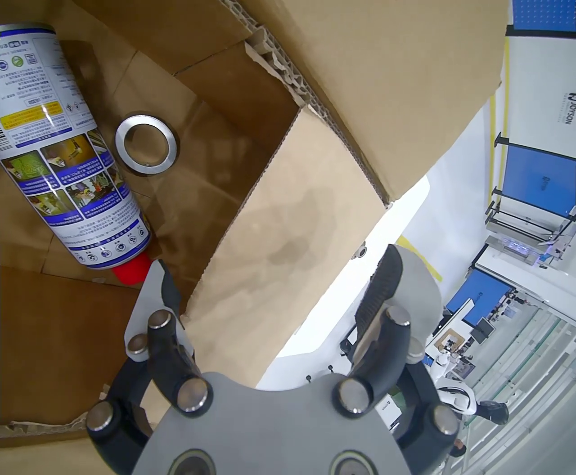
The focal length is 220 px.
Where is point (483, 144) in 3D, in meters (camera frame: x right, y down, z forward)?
(2.227, -1.047, 2.189)

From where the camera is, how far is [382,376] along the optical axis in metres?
0.060

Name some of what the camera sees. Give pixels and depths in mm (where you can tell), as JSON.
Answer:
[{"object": "metal ring", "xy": [145, 143]}, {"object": "blue-and-white spray can", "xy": [67, 153], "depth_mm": 132}, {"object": "inner cardboard wall", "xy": [240, 90], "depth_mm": 148}]

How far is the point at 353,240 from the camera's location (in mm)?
193

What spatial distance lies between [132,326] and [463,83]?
9.50 inches

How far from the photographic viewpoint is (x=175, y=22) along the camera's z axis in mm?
106

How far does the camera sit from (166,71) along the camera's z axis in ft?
0.594

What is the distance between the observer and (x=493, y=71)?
0.460 feet

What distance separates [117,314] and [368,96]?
0.281 m

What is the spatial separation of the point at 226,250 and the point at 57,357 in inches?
6.08

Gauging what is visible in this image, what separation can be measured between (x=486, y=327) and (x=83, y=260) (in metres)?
4.654

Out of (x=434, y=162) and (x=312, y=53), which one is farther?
(x=434, y=162)

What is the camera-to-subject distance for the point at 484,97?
0.154 metres

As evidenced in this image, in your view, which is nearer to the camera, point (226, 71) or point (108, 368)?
point (226, 71)

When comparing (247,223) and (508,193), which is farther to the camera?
(508,193)

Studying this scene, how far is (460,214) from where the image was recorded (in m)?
2.860

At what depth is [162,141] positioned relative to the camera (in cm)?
20.5

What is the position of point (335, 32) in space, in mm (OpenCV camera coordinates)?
(24, -90, 87)
